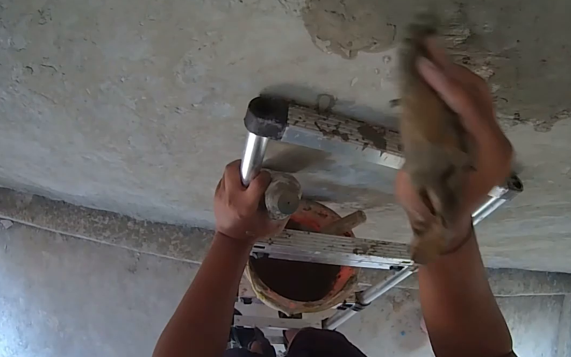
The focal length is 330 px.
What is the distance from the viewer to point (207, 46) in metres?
0.291

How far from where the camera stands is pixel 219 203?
18.81 inches

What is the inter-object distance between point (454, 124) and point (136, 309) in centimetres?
209.2

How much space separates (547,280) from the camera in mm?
2348

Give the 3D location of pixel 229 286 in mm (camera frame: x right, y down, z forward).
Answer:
(-83, 149, 447)

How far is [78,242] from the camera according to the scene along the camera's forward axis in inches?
67.99

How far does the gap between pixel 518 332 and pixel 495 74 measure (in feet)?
10.840

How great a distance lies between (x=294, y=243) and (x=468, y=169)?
454 mm

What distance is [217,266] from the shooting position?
456 mm

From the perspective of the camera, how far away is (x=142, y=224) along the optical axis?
5.920 ft

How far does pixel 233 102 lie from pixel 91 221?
1.779 m

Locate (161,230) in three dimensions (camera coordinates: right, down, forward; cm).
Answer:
(-72.7, 28.0, 181.7)

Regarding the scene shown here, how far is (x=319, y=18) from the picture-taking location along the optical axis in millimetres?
236

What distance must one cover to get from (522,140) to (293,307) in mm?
524

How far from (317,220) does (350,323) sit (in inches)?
54.56

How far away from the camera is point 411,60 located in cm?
18.0

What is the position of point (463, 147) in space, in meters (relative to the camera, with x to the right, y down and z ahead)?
(0.098, -0.020, 0.166)

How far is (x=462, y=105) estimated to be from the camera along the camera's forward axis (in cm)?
17.3
